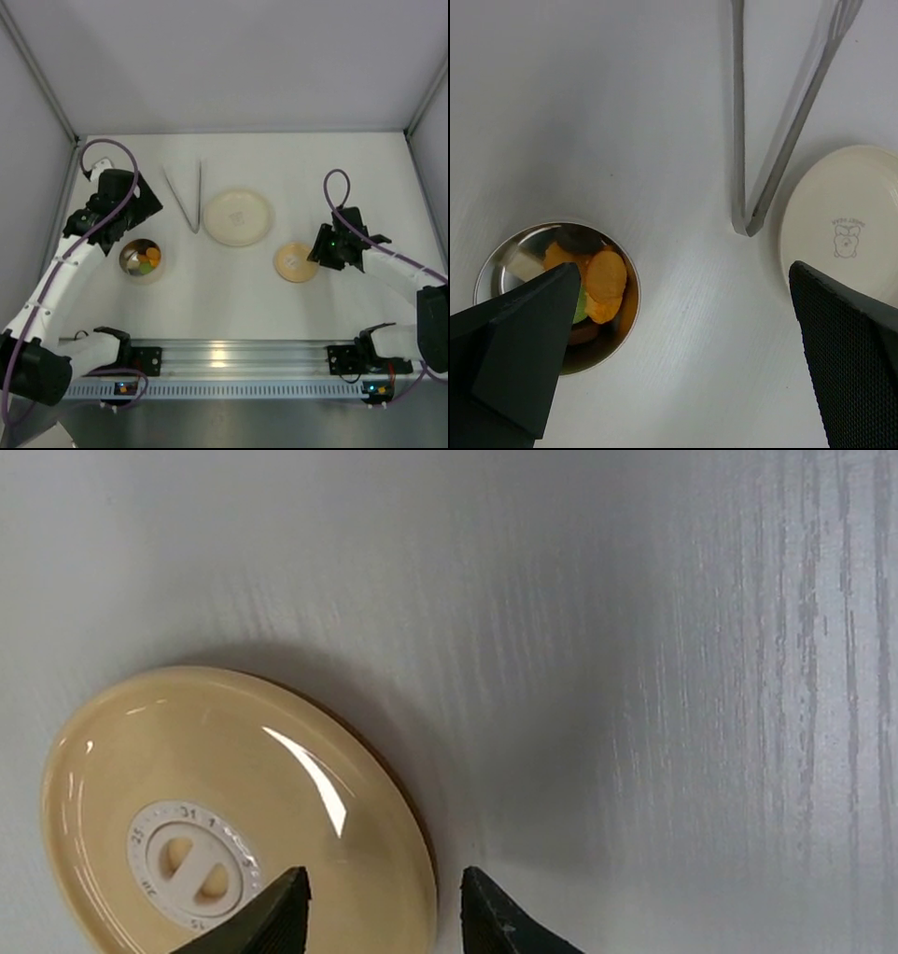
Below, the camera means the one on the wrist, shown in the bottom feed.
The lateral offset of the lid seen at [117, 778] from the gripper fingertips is seven centimetres to the left.
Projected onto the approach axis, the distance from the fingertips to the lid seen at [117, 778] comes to three centimetres.
